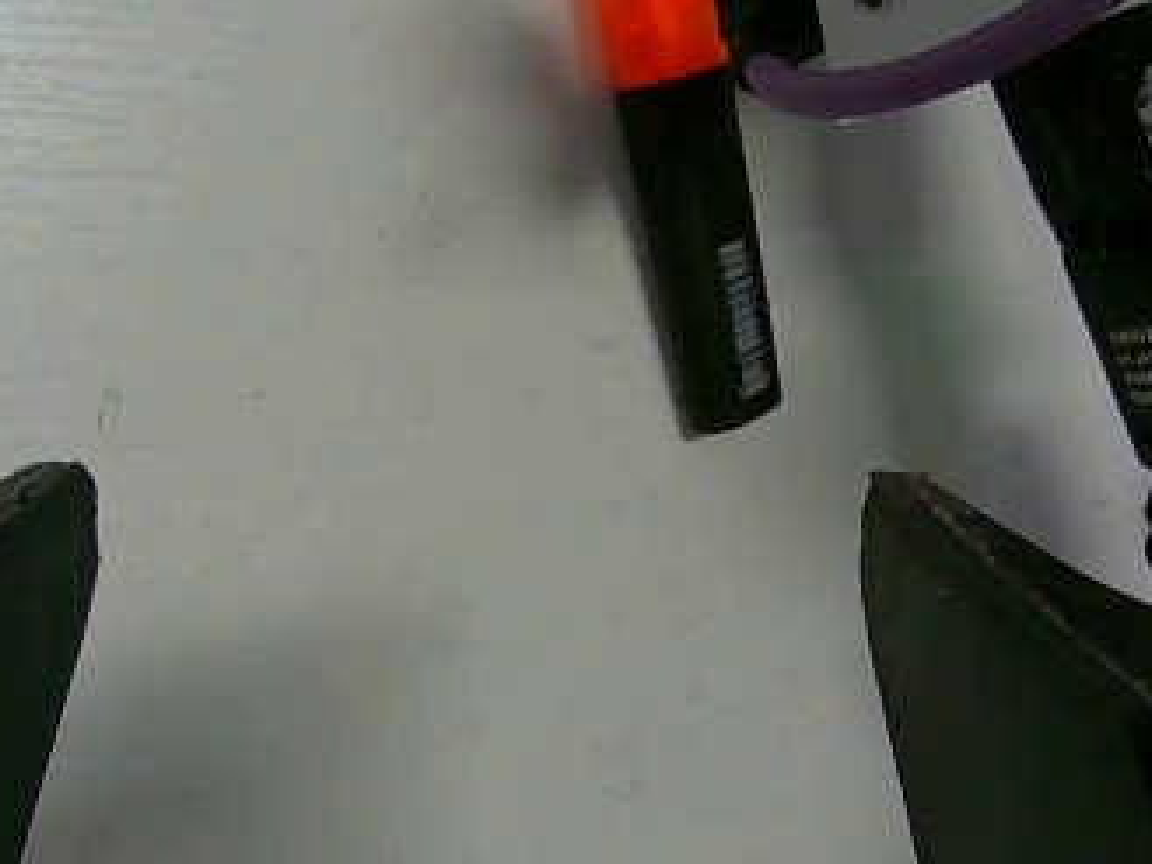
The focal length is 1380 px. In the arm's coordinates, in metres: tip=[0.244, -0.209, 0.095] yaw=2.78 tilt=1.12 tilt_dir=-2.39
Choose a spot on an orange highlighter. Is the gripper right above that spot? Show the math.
Orange highlighter: at (667, 61)
Spot straight below the gripper: (128, 476)
Gap right in the picture ≈ 0.100 m
Gap up in the picture ≈ 0.078 m
Picture right, in the arm's axes = (cos(yaw), sin(yaw)) = (cos(2.78), sin(2.78)) = (-0.935, 0.354)
Picture up, in the arm's axes = (-sin(yaw), cos(yaw)) = (-0.354, -0.935)
Move = gap right * picture right + gap up * picture up = 0.100 * (-0.935, 0.354) + 0.078 * (-0.354, -0.935) = (-0.121, -0.038) m
New position = tip + move = (0.244, -0.209) + (-0.121, -0.038) = (0.123, -0.247) m
Length of the move = sqrt((-0.121)^2 + (-0.038)^2) = 0.127 m
Lined up (within 0.02 m)? 0.127 >= 0.02, so no
